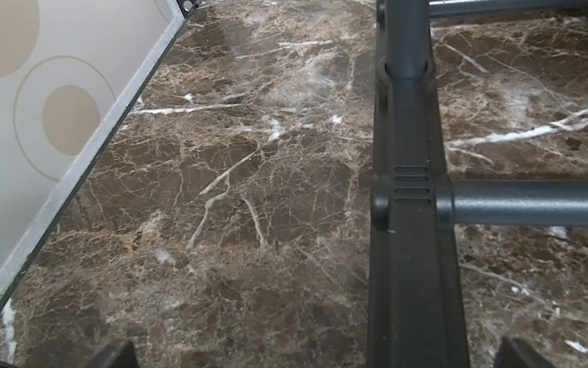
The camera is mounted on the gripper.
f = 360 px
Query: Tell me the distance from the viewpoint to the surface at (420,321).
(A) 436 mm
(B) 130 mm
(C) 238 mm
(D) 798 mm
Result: (B)
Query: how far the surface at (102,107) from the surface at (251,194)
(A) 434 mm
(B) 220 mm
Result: (B)
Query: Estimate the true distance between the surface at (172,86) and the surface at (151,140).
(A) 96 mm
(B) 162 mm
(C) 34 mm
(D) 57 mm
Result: (D)
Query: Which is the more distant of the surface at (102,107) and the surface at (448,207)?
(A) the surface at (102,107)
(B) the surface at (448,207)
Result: (A)
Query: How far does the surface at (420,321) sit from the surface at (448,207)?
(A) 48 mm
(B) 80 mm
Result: (A)
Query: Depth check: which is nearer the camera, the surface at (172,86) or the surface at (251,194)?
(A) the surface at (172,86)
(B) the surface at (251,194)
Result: (B)
